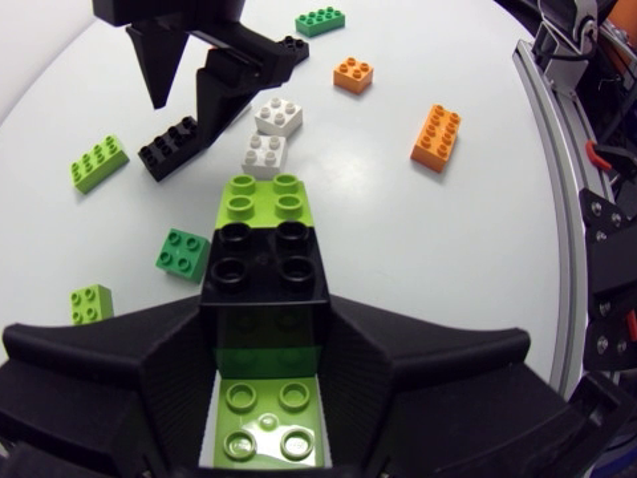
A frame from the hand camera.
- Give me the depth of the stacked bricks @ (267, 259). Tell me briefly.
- Its depth is about 0.084 m.
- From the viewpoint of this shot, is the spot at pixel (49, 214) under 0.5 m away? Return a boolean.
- True
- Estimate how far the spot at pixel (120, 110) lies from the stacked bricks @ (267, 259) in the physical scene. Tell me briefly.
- It comes to 0.337 m.
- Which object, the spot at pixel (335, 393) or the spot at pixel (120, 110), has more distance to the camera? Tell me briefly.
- I think the spot at pixel (120, 110).
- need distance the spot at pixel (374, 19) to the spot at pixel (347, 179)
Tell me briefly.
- 0.298 m or so.
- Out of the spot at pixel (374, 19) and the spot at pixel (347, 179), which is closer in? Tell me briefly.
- Going with the spot at pixel (347, 179).
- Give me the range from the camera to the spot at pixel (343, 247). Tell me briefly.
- Approximately 0.222 m.
